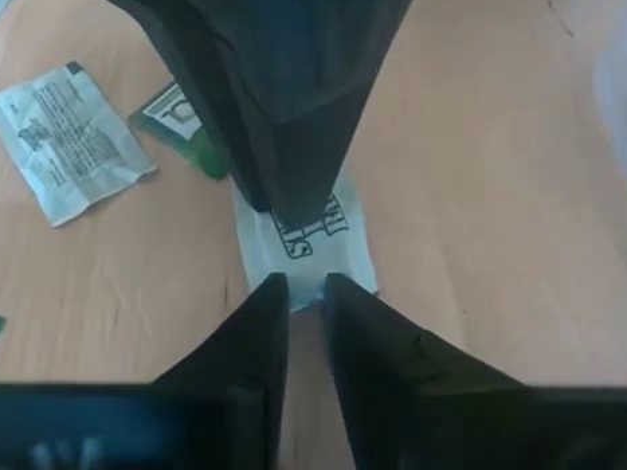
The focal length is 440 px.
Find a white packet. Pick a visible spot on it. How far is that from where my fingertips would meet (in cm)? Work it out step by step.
Where the fingertips would meet: pixel (312, 302), depth: about 10.9 cm
White packet: pixel (77, 155), depth: about 13.5 cm
Ahead = object depth - fingertip depth = 13.5 - 10.9 = 2.6 cm
Right of the fingertips: about -7.1 cm
Down from the fingertips: about -4.1 cm
Total distance = sqrt(ahead^2 + right^2 + down^2) = sqrt(2.6^2 + (-7.1)^2 + (-4.1)^2) = 8.6 cm
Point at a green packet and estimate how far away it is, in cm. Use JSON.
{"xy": [167, 118], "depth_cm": 13.8}
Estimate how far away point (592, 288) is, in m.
0.109
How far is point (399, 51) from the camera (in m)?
0.153
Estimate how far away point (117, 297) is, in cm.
11.3
